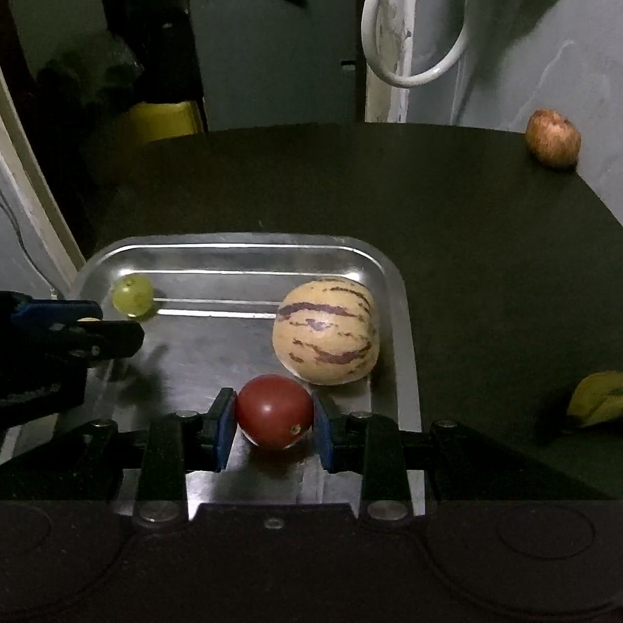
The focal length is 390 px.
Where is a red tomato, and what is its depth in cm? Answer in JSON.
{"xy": [275, 411], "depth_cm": 13.1}
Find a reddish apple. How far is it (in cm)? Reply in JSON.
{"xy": [552, 139], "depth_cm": 29.0}
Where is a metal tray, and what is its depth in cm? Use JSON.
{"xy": [404, 322], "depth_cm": 19.9}
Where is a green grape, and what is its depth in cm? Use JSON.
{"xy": [133, 295], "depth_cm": 21.6}
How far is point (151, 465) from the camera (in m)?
0.074
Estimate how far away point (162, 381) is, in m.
0.204
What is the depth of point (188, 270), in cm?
25.2
